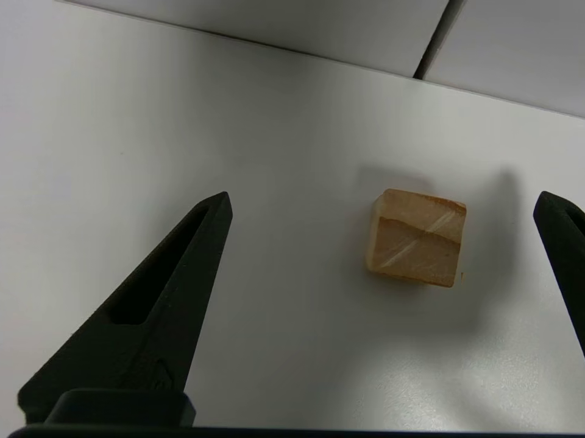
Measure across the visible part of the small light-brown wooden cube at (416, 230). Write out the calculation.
Real size ~ 2.8 cm
Endpoints: (407, 279), (423, 194)
Size in the image = sqrt((423 - 407)**2 + (279 - 194)**2) = 86 px
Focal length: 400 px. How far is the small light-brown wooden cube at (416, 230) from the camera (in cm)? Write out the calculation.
Depth = focal length * real size / size in the image = 400 * 2.8 / 86 = 13.0 cm
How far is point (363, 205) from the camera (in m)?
0.157
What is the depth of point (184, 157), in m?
0.155
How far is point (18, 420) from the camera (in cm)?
13.7
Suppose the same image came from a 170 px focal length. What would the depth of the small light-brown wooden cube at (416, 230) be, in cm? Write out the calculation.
Depth = focal length * real size / size in the image = 170 * 2.8 / 86 = 5.5 cm
